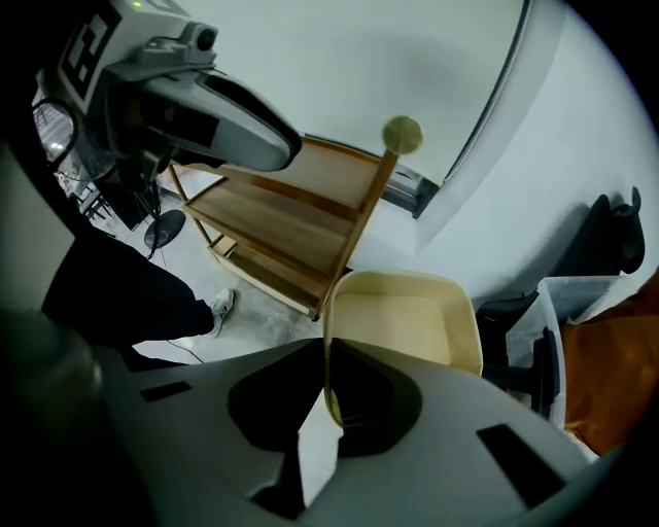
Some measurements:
Which one's further back, the container located at (407, 320) or the spot at pixel (413, 157)? Use a full sentence. Answer: Of the container located at (407, 320) and the spot at pixel (413, 157), the one sitting further away is the spot at pixel (413, 157).
Estimate how far from the lens the spot at pixel (262, 148) is. Use a full sentence. Answer: The spot at pixel (262, 148) appears at a camera distance of 7.7 cm.
What's nearer the camera in this picture, the spot at pixel (429, 188) or the spot at pixel (334, 210)? Use a full sentence. Answer: Between the spot at pixel (429, 188) and the spot at pixel (334, 210), the lens is nearest to the spot at pixel (334, 210).
I'm trying to figure out how much farther back the spot at pixel (235, 348) is than the spot at pixel (456, 181). Any idea? Use a full sentence. Answer: The spot at pixel (235, 348) is farther from the camera than the spot at pixel (456, 181) by 23.5 cm.
From the camera, how far is the spot at pixel (314, 251)? Use a full sentence. Answer: The spot at pixel (314, 251) sits 45.4 cm from the camera.
How far is the spot at pixel (235, 348) located from the container located at (407, 320)? Use a full sentence. Answer: The spot at pixel (235, 348) and the container located at (407, 320) are 82.5 cm apart.
How far off is the spot at pixel (456, 181) from the spot at pixel (262, 148)? Use a full sentence. Answer: From the spot at pixel (262, 148) to the spot at pixel (456, 181) it is 62.6 cm.
